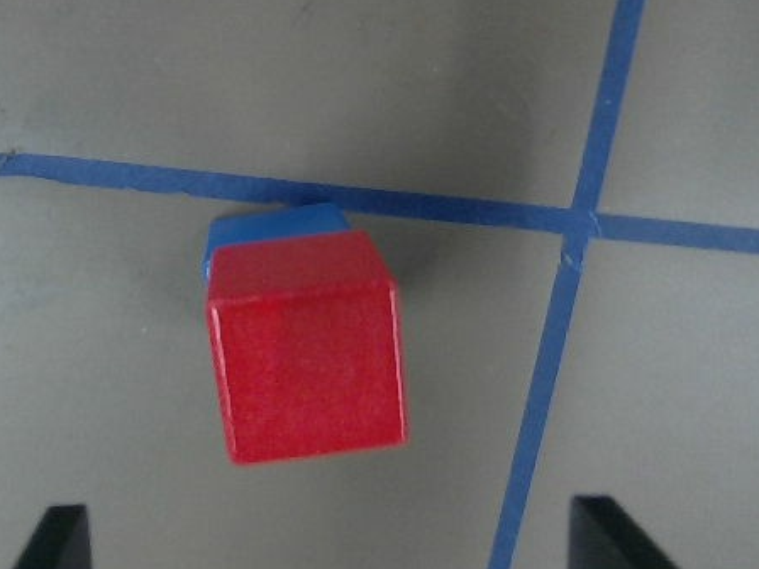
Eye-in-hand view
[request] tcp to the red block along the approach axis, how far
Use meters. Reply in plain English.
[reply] Estimated 0.045 m.
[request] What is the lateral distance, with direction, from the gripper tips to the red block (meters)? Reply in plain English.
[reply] It comes to 0.003 m left.
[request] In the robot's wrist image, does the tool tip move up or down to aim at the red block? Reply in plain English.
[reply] Go up.
